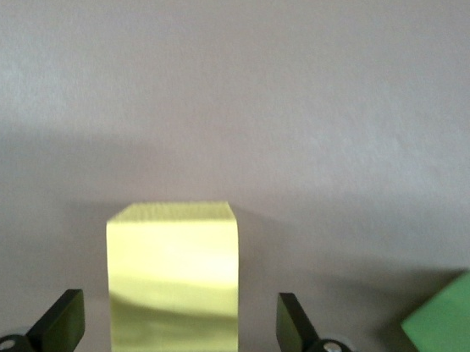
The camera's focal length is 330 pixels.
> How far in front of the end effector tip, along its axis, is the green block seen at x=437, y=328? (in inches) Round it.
1 in.
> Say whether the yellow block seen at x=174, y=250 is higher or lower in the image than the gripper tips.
Higher.
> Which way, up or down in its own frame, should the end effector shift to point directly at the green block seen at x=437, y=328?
Down.
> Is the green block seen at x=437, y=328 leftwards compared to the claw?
No.
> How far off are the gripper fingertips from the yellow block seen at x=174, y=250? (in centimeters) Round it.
4 cm.
